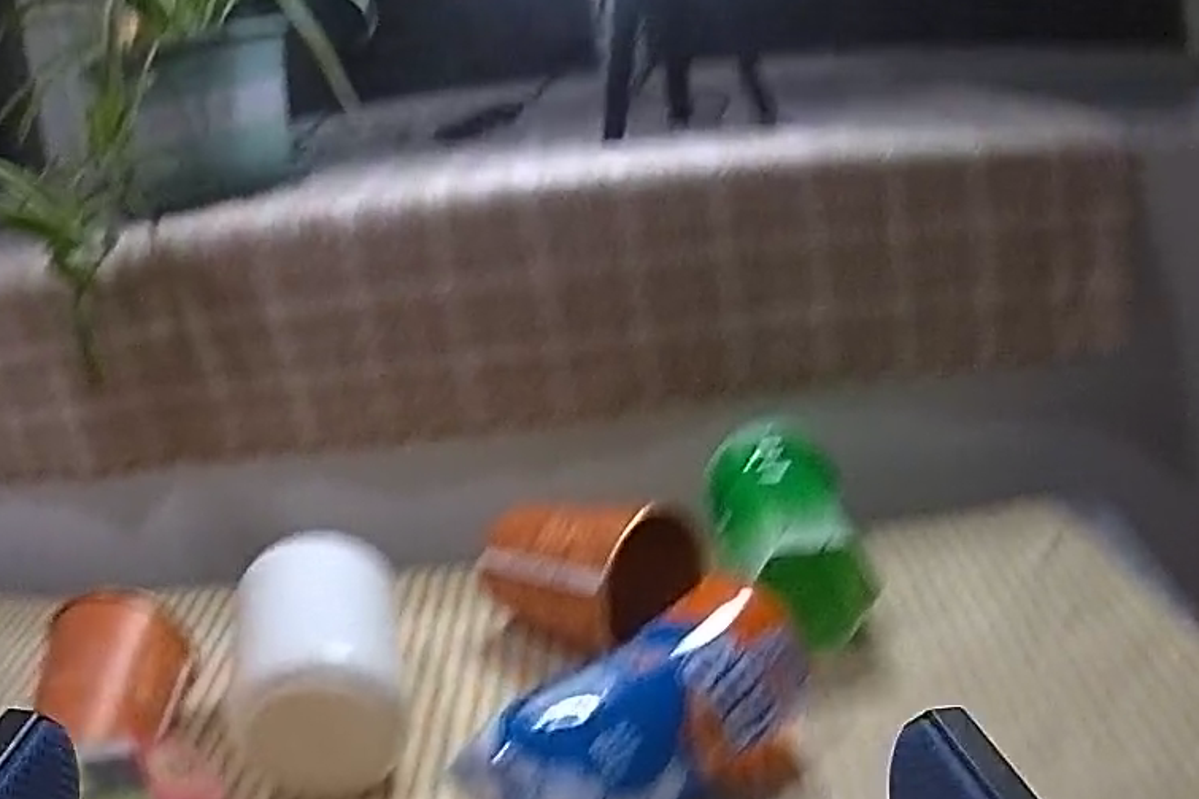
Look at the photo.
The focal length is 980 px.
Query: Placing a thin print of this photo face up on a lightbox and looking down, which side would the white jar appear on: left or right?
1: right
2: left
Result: 2: left
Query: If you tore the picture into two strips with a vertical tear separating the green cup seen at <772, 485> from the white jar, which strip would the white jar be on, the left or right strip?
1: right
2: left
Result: 2: left
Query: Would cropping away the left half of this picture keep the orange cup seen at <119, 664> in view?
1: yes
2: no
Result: 2: no
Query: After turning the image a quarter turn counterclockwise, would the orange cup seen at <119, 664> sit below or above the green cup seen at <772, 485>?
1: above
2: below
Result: 2: below
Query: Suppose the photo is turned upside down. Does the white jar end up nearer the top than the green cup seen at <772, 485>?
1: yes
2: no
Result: 1: yes
